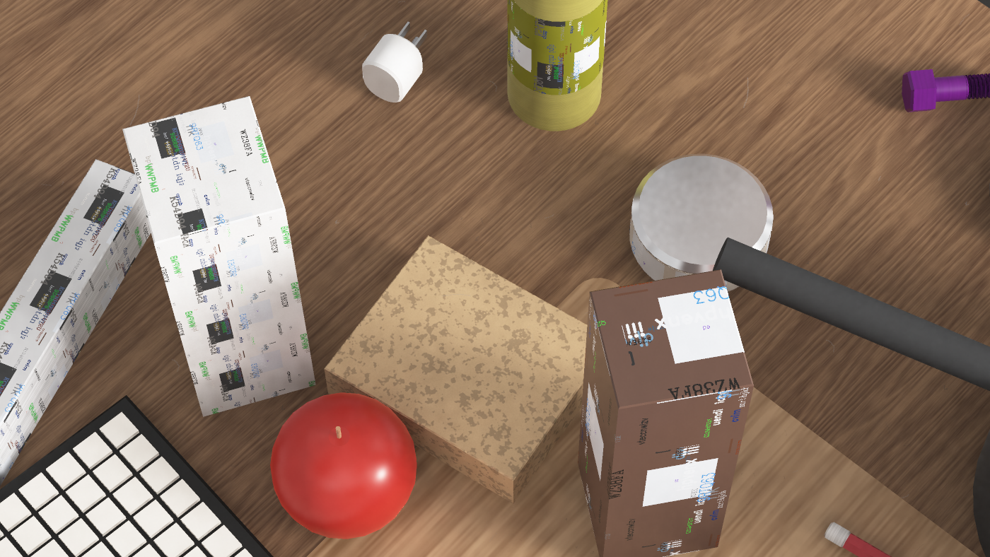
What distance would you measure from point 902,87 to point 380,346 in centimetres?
38.3

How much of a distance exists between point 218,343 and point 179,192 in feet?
0.395

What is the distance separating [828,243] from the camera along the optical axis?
1296mm

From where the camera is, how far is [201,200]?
1.079 meters

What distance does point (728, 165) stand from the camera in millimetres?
1283

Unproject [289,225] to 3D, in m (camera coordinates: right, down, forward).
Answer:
(-0.127, -0.032, 1.304)

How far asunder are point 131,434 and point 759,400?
36.5cm

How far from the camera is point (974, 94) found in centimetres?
133.4

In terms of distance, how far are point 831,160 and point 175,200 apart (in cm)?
44.9

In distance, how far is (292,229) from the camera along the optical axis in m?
1.303

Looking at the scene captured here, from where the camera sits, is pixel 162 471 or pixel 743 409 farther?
pixel 162 471

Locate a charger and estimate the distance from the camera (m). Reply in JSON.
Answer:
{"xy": [394, 66], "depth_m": 1.319}

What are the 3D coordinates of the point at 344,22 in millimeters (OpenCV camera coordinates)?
(-98, -167, 1381)

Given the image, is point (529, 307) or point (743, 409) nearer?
point (743, 409)

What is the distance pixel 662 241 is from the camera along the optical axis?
4.122 feet

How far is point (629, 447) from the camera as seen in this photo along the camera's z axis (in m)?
1.055

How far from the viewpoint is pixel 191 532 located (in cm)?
118.5
